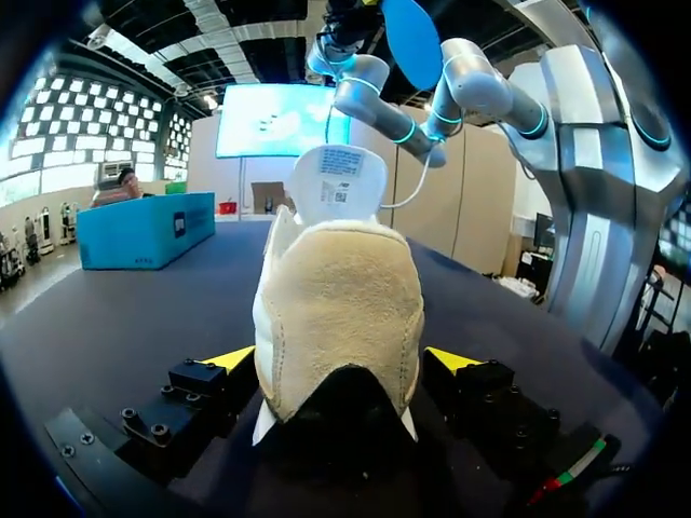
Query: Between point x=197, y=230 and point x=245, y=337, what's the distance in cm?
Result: approximately 46.2 cm
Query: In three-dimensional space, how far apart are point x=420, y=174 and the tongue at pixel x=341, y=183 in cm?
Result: approximately 224.3 cm
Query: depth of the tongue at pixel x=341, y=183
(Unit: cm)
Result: approximately 17.5 cm
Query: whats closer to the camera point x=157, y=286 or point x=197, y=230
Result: point x=157, y=286
